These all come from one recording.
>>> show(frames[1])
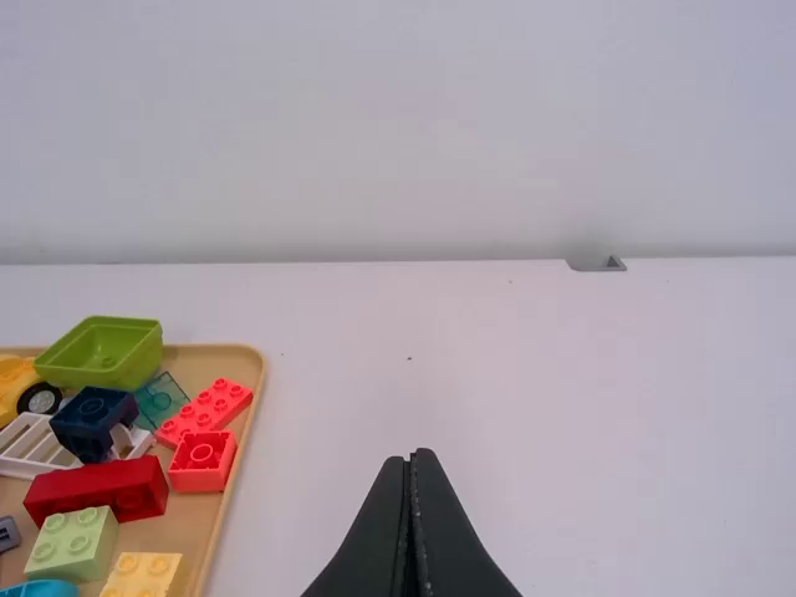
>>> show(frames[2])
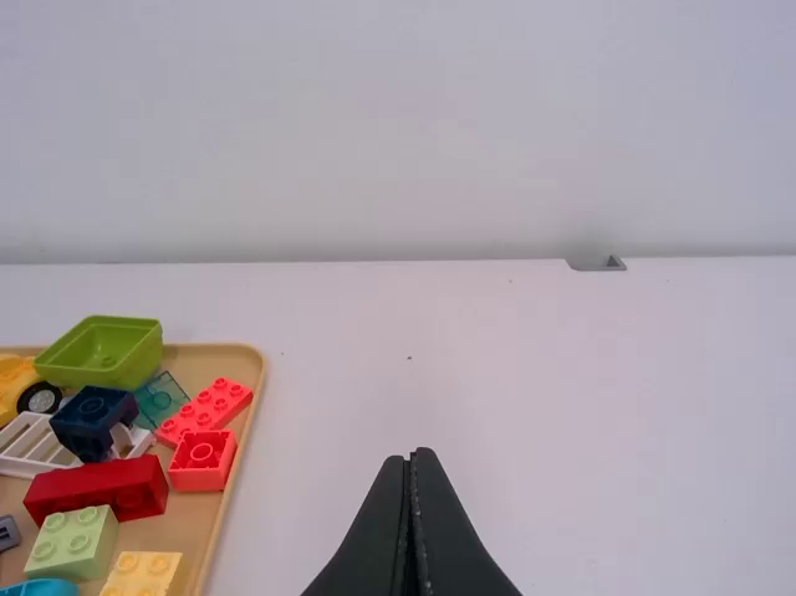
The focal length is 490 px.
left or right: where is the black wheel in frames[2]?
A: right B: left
B
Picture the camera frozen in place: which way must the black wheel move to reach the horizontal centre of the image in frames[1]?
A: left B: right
B
